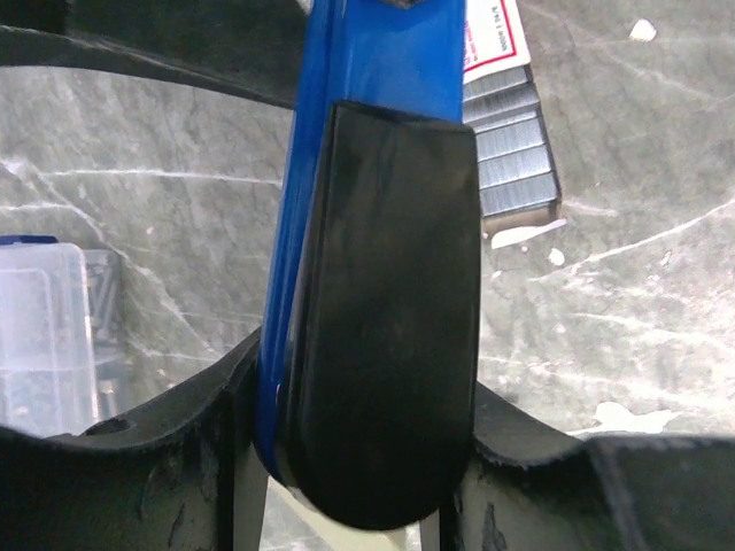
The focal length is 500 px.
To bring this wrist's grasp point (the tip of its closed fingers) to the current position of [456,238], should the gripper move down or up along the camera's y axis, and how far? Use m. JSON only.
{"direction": "up", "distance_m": 0.024}

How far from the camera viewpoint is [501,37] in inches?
8.60

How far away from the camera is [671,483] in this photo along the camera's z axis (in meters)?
0.032

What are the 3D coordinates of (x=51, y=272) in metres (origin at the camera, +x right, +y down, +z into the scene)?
(-0.167, -0.001, 0.260)

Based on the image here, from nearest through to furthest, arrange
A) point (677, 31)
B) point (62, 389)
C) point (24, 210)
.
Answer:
point (677, 31) → point (62, 389) → point (24, 210)

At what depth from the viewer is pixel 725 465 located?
3.0 cm

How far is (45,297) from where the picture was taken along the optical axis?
262 mm

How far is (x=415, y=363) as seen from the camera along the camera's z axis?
6.9 cm

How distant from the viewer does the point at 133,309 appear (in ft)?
0.977

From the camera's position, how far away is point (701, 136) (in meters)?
0.217

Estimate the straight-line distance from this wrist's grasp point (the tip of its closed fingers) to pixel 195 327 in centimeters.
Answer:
16.7

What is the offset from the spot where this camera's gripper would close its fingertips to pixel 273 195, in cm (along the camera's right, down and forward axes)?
(-4.4, -6.2, 12.1)

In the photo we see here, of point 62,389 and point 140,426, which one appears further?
point 62,389

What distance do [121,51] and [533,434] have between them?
11.8cm

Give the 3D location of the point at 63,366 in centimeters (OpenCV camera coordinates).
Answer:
(-16.4, 4.9, 26.5)

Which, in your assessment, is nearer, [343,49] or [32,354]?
[343,49]

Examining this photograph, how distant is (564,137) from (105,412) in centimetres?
28.2

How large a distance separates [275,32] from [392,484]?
118mm

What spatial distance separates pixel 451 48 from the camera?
0.293ft

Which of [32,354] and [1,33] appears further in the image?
[32,354]

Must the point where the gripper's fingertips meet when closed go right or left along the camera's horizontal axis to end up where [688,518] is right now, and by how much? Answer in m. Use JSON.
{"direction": "right", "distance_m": 0.027}

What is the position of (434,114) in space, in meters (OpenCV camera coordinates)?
(0.012, -0.028, 0.087)

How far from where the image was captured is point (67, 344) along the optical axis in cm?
26.4

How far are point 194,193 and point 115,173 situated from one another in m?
0.056

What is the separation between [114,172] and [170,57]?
0.689ft

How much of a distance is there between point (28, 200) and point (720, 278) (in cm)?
38.9

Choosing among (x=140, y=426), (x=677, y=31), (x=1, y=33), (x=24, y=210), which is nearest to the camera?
(x=140, y=426)
